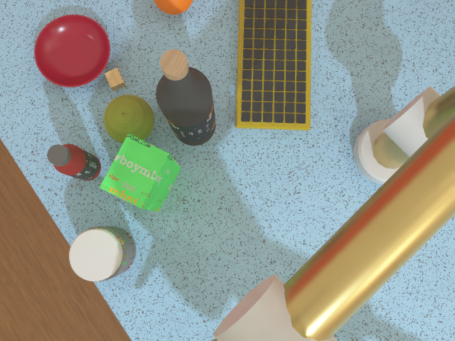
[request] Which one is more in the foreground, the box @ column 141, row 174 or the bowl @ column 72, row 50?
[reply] the box
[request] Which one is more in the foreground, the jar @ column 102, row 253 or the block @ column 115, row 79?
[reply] the jar
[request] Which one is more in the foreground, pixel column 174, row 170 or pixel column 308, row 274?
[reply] pixel column 308, row 274
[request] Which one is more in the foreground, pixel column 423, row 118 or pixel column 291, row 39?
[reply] pixel column 423, row 118
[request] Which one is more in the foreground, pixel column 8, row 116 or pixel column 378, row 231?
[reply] pixel column 378, row 231
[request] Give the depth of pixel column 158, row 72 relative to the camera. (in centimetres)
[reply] roughly 80.0 cm
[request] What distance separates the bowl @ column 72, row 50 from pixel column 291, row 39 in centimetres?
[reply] roughly 39.3 cm
